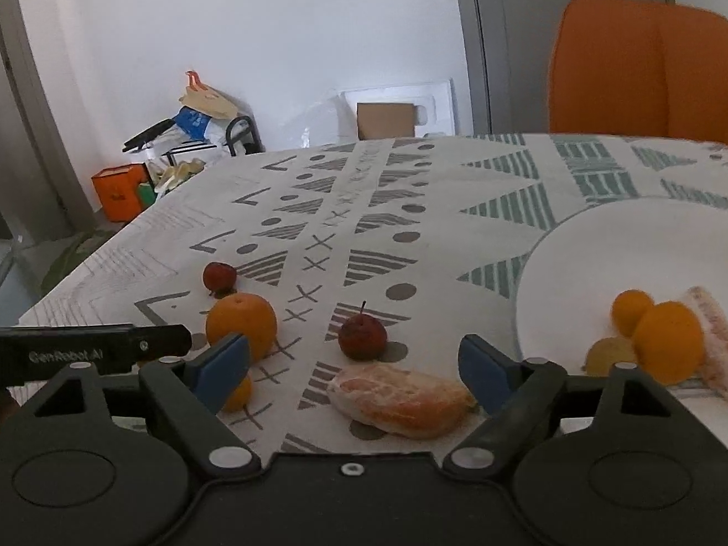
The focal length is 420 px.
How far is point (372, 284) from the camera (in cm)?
25.9
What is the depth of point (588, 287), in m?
0.190
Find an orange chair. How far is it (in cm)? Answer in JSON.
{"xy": [661, 68], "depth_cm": 50.5}
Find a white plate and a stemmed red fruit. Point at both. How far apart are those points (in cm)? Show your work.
White plate: pixel (617, 251), depth ≈ 20.0 cm
Stemmed red fruit: pixel (361, 336), depth ≈ 20.5 cm
Difference in the image plane ≈ 15.2 cm
Depth difference = 20.5 - 20.0 = 0.5 cm
Total distance = √(difference in the image plane² + depth difference²) = √(15.2² + 0.5²) = 15.2 cm
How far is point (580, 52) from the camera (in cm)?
51.6
